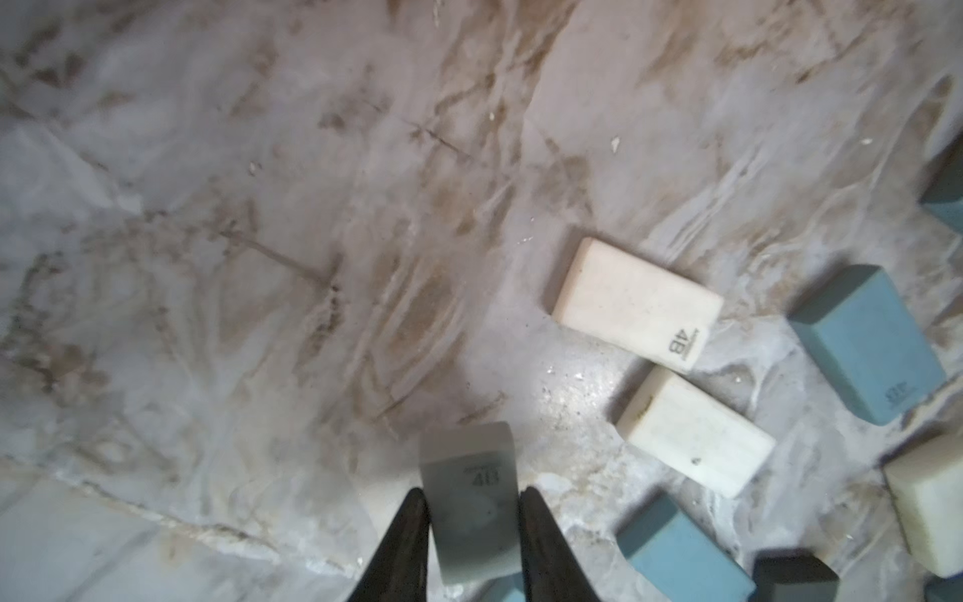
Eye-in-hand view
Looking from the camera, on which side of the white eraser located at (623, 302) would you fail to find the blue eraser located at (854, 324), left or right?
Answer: Left
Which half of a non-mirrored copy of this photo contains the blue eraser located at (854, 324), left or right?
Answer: Right
